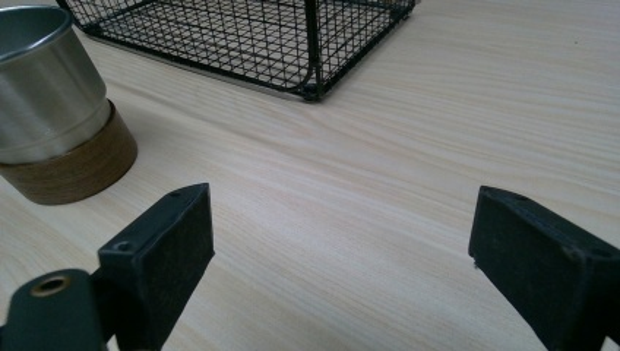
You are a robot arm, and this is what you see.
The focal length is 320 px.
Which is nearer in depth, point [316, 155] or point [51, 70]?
point [51, 70]
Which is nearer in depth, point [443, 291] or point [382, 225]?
point [443, 291]
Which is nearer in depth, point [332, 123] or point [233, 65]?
point [332, 123]
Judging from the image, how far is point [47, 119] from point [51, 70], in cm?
2.4
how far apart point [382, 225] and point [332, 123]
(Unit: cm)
9.0
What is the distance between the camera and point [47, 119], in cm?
15.4
